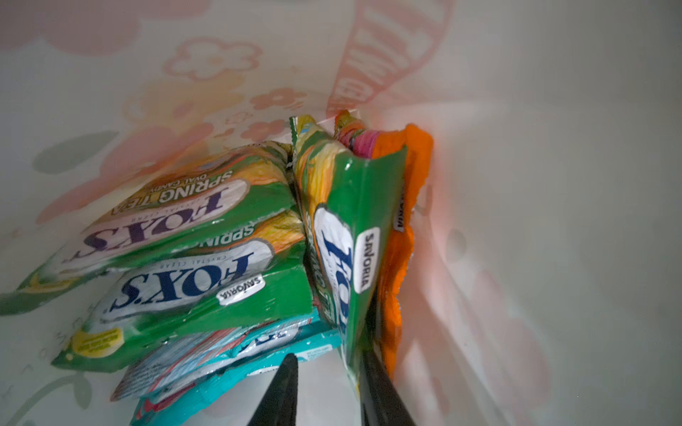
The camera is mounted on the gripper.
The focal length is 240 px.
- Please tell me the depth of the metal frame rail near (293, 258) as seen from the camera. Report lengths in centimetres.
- Not found.
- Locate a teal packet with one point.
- (258, 354)
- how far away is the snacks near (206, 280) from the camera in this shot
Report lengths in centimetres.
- 12.4 centimeters.
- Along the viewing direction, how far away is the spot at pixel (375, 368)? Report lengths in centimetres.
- 8.1 centimeters.
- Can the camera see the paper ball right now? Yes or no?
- No.
